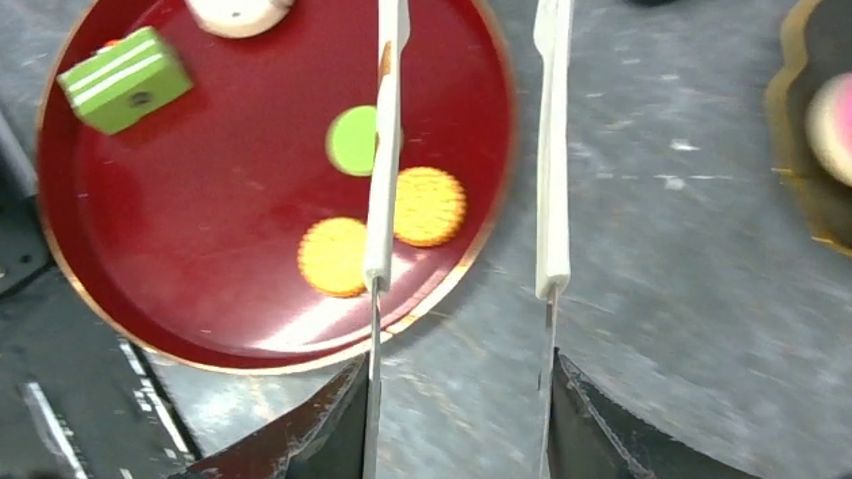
(1) Would shoving the white donut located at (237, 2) rightward bring it closer to the middle of the picture?
Solution: Yes
(2) If only the left half of the picture were kept, would the white donut be cropped out?
Solution: No
(3) If rows were numbered upward starting from the bottom edge, which of the white donut or the green cake block located at (130, 79) would be in a lower-numbered row?
Solution: The green cake block
